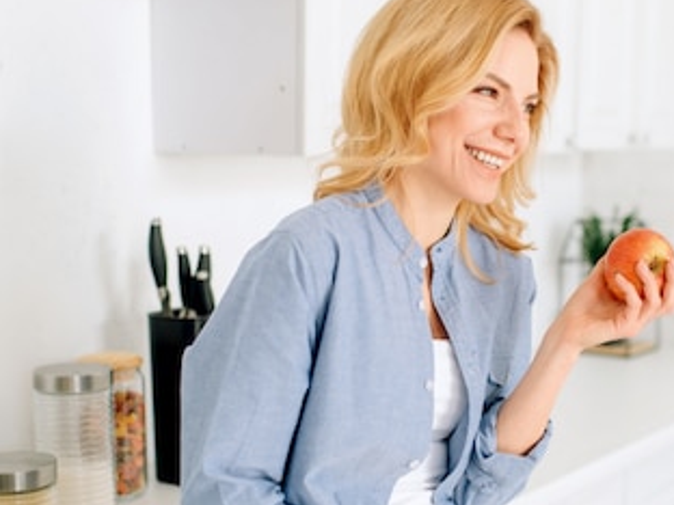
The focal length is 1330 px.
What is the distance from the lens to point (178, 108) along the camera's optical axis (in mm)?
2080

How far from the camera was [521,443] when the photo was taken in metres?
1.54

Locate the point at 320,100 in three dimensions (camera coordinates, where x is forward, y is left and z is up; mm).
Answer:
(1927, 23, 219)

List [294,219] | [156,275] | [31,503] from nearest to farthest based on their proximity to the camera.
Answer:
[294,219], [31,503], [156,275]

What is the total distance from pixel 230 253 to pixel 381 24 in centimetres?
95

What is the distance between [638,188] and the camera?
3.18 m

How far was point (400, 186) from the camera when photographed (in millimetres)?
1451

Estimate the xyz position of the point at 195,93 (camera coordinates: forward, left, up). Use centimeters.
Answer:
(205, 22, 24)

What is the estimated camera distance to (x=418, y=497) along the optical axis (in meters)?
1.47

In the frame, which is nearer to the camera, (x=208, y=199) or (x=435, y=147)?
(x=435, y=147)

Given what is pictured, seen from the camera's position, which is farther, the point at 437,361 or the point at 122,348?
the point at 122,348

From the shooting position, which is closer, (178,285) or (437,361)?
(437,361)

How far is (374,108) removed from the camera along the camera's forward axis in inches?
54.8

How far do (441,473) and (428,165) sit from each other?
36cm

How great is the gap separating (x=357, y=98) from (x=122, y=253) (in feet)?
2.60

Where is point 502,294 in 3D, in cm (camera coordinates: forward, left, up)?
(154, -19, -5)

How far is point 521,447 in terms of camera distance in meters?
1.54

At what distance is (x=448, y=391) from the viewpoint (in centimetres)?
148

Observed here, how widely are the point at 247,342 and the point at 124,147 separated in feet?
2.84

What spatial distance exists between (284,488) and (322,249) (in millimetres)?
249

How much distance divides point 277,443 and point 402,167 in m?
0.33

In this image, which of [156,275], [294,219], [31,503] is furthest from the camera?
[156,275]

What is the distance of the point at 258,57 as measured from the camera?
1.94 metres
